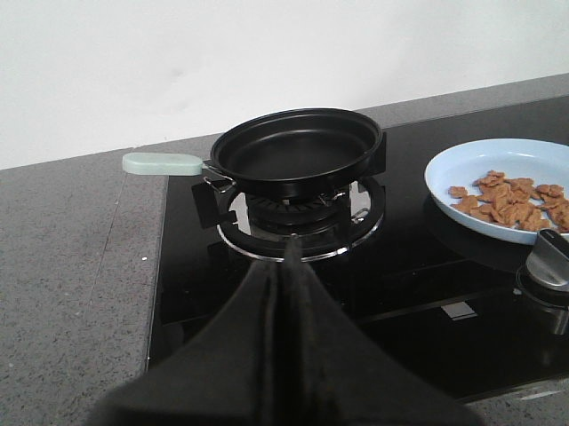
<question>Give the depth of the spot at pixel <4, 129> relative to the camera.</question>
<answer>63.1 cm</answer>
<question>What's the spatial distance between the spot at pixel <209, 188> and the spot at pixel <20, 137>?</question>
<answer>39.4 cm</answer>
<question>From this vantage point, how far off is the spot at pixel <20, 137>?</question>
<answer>64.1 cm</answer>
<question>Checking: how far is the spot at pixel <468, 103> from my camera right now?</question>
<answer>69.0 cm</answer>
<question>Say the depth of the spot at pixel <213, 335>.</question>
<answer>7.8 cm</answer>
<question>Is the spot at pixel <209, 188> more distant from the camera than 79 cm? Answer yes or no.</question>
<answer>no</answer>
